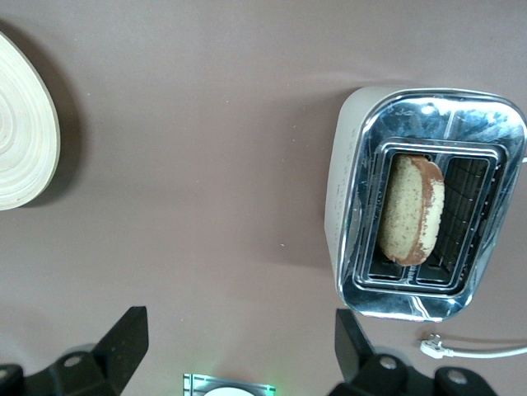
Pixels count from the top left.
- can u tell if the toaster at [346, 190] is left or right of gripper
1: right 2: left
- 1: right
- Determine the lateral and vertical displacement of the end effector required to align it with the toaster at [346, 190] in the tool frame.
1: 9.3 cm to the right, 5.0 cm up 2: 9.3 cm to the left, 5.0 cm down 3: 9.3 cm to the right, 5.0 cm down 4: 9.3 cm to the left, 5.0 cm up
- 1: 9.3 cm to the right, 5.0 cm up
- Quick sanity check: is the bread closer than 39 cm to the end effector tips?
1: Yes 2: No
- 1: Yes
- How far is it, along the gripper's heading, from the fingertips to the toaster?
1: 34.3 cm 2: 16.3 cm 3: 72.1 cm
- 2: 16.3 cm
